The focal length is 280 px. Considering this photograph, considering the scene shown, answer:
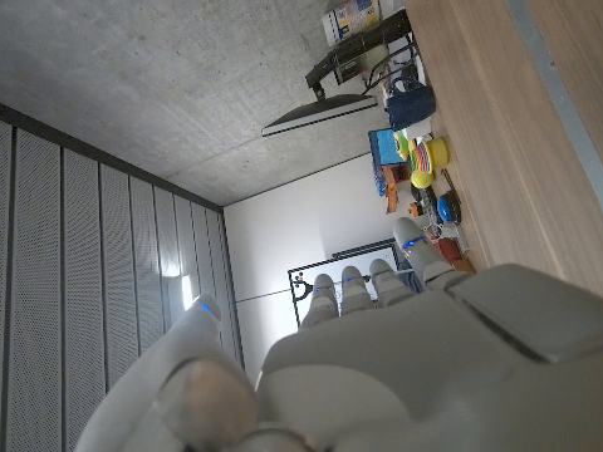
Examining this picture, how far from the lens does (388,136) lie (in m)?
1.69

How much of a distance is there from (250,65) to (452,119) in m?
1.12

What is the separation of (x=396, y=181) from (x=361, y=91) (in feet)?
2.11

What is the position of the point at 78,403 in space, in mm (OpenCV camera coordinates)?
(-989, 725, 1127)

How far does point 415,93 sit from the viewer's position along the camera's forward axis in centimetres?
74.2

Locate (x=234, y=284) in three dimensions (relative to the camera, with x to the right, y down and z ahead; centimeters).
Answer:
(-62.7, 50.0, 251.3)

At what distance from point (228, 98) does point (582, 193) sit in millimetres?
1512

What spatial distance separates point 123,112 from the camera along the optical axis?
4.541 ft

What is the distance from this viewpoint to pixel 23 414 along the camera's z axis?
95.0 centimetres

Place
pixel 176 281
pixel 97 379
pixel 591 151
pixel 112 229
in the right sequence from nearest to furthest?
pixel 591 151 → pixel 97 379 → pixel 112 229 → pixel 176 281

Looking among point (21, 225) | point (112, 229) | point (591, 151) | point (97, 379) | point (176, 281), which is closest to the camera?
point (591, 151)

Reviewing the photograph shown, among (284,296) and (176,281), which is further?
(284,296)

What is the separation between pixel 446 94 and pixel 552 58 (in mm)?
262

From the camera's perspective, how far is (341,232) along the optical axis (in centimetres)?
238.3

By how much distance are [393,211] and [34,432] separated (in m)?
2.33

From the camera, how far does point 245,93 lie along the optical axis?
58.52 inches

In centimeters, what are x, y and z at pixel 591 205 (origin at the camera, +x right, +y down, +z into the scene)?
(22.3, -1.4, 23.6)

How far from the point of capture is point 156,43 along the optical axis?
111.6 centimetres

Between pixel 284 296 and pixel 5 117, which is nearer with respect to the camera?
pixel 5 117

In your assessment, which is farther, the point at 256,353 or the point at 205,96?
the point at 256,353

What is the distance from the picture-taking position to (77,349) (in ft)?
3.88

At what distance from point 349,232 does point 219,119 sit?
1.32 meters

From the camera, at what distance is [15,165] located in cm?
115.0
